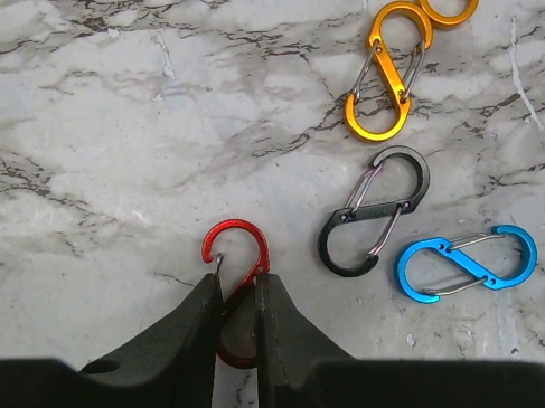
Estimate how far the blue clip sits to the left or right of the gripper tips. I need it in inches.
right by 2.9
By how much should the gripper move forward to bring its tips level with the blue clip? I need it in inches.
0.4
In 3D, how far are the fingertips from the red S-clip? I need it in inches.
1.0
